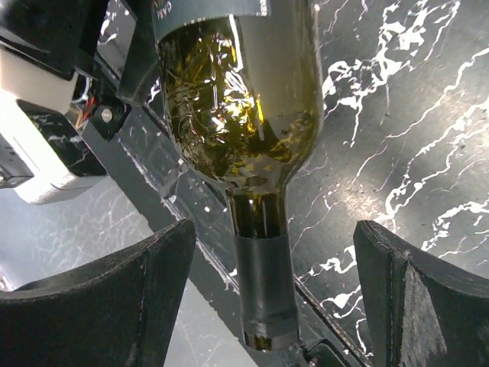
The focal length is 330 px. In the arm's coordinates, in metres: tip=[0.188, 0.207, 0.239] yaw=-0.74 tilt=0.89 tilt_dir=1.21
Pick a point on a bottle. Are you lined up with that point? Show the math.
Bottle: at (238, 57)
Going straight down, the gripper lands at: (275, 225)
Gap right in the image ≈ -0.003 m
Gap up in the image ≈ 0.068 m
Image right, in the arm's axes = (cos(yaw), sin(yaw)) = (cos(-0.74), sin(-0.74)) = (0.738, -0.674)
Image up, in the arm's axes = (-sin(yaw), cos(yaw)) = (0.674, 0.738)
Move = gap right × image right + gap up × image up = -0.003 × (0.738, -0.674) + 0.068 × (0.674, 0.738) = (0.044, 0.052) m
Goal = tip + move = (0.188, 0.207) + (0.044, 0.052) = (0.232, 0.259) m
Distance to move = √(0.044² + 0.052²) = 0.068 m
Lined up (within 0.02 m)? 0.068 ≥ 0.02, so no
